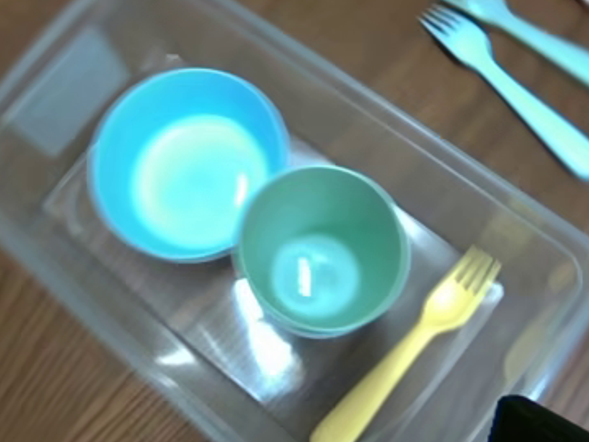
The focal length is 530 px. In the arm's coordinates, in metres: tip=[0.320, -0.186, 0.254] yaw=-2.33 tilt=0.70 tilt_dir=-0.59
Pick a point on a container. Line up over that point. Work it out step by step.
Container: pixel (254, 380)
Spot straight below the gripper: (285, 370)
Gap right in the image: about -0.021 m
Gap up in the image: about -0.007 m
Image right, in the arm's axes = (cos(yaw), sin(yaw)) = (cos(-2.33), sin(-2.33)) = (-0.688, -0.725)
Image up, in the arm's axes = (-sin(yaw), cos(yaw)) = (0.725, -0.688)
Move = gap right * image right + gap up * image up = -0.021 * (-0.688, -0.725) + (-0.007) * (0.725, -0.688) = (0.009, 0.020) m
Goal = tip + move = (0.320, -0.186) + (0.009, 0.020) = (0.329, -0.166) m
Distance to move = sqrt(0.009^2 + 0.020^2) = 0.022 m
Already lined up (within 0.02 m)? 0.022 >= 0.02, so no
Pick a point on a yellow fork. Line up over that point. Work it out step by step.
Yellow fork: pixel (454, 298)
Spot straight below the gripper: (285, 370)
Gap right in the image: about 0.104 m
Gap up in the image: about 0.044 m
Image right, in the arm's axes = (cos(yaw), sin(yaw)) = (cos(-2.33), sin(-2.33)) = (-0.688, -0.725)
Image up, in the arm's axes = (-sin(yaw), cos(yaw)) = (0.725, -0.688)
Move = gap right * image right + gap up * image up = 0.104 * (-0.688, -0.725) + 0.044 * (0.725, -0.688) = (-0.040, -0.106) m
Goal = tip + move = (0.320, -0.186) + (-0.040, -0.106) = (0.280, -0.292) m
Distance to move = sqrt((-0.040)^2 + (-0.106)^2) = 0.113 m
Already lined up (within 0.02 m)? 0.113 >= 0.02, so no
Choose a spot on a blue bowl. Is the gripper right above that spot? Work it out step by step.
Blue bowl: pixel (188, 151)
Spot straight below the gripper: (285, 370)
Gap right in the image: about -0.063 m
Gap up in the image: about 0.145 m
Image right, in the arm's axes = (cos(yaw), sin(yaw)) = (cos(-2.33), sin(-2.33)) = (-0.688, -0.725)
Image up, in the arm's axes = (-sin(yaw), cos(yaw)) = (0.725, -0.688)
Move = gap right * image right + gap up * image up = -0.063 * (-0.688, -0.725) + 0.145 * (0.725, -0.688) = (0.148, -0.054) m
Goal = tip + move = (0.320, -0.186) + (0.148, -0.054) = (0.468, -0.240) m
Distance to move = sqrt(0.148^2 + (-0.054)^2) = 0.158 m
Lined up (within 0.02 m)? 0.158 >= 0.02, so no
